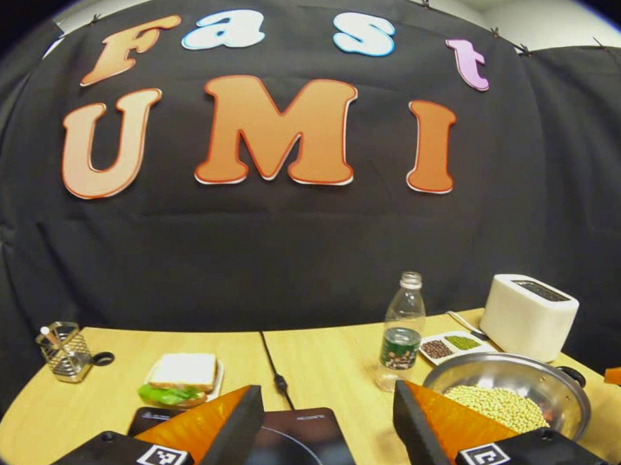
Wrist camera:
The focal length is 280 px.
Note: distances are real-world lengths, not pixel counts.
**Question:** Please compute the straight-line distance between the point at <221, 324> and the point at <304, 276>.
**Answer:** About 24.2cm

**Question:** What's the depth of the point at <304, 276> in this frame?
**Answer:** About 62.7cm

**Question:** How far is the point at <503, 361> from me, looking through this camera?
**Answer:** About 30.7cm

**Question:** Estimate the distance that separates the point at <503, 361> and the point at <101, 144>.
**Answer:** About 96.8cm

**Question:** How far is the point at <264, 156> from me, looking through this camera?
**Answer:** About 57.9cm

